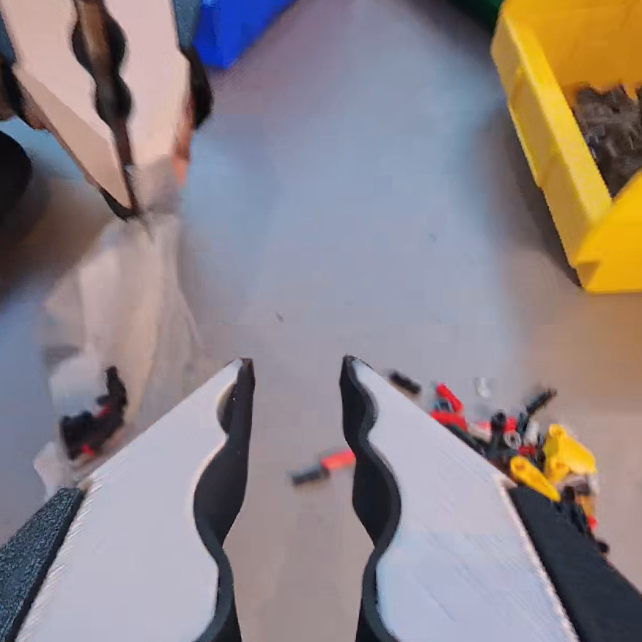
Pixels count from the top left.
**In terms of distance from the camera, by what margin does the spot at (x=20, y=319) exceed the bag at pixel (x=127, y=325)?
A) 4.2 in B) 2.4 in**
A)

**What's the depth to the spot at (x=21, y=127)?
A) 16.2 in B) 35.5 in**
A)

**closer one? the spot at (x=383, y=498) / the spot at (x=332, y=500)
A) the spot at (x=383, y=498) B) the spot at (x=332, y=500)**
A)

